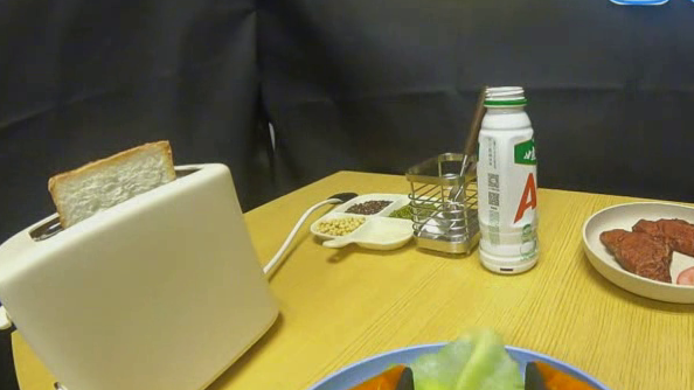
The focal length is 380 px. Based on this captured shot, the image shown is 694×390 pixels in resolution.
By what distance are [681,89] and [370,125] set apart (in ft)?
2.097

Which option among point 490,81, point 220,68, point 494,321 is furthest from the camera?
point 220,68

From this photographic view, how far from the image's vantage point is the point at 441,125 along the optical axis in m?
0.739

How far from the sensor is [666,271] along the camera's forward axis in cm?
25.6

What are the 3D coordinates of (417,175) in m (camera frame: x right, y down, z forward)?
(0.080, -0.025, 0.432)

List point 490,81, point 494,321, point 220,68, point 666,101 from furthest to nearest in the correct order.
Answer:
1. point 220,68
2. point 490,81
3. point 666,101
4. point 494,321

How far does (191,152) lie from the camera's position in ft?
3.073

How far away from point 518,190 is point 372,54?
59.2cm

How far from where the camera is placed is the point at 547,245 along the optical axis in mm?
402

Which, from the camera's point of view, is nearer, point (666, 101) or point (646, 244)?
point (646, 244)

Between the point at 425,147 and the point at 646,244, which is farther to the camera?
the point at 425,147

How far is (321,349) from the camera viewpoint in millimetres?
305

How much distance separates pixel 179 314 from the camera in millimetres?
250

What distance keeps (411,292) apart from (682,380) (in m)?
0.268

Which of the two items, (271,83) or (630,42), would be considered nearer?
(630,42)

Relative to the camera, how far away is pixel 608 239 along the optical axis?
0.350 meters

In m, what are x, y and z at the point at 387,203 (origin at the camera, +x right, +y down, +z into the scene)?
(0.063, 0.016, 0.604)

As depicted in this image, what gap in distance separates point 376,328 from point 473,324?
0.086 meters

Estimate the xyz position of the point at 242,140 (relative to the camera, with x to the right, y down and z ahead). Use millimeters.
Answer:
(-303, -174, 1052)

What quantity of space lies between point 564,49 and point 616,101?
136 millimetres

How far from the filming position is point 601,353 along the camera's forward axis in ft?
0.704

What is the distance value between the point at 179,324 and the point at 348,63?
754mm

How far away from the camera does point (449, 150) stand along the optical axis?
747mm
